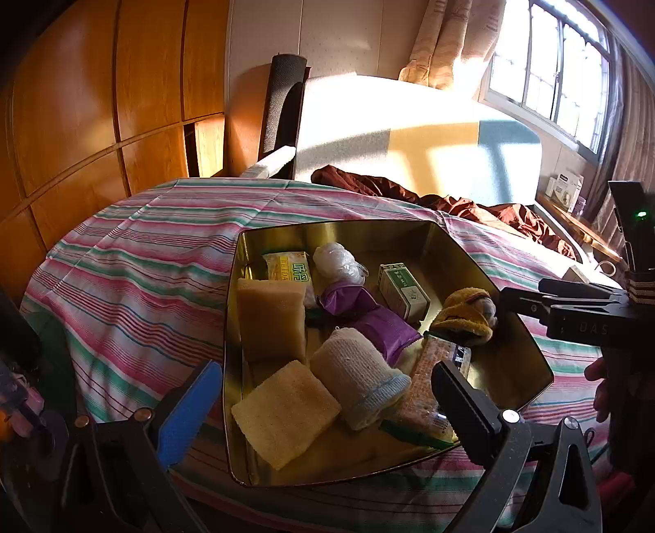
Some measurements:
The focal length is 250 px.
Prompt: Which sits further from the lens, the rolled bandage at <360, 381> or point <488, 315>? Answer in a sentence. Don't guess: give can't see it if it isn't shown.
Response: Point <488, 315>, it's more distant.

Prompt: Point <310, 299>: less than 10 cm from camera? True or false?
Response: false

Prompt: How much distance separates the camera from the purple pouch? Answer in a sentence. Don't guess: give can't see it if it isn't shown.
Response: The depth is 23.2 cm.

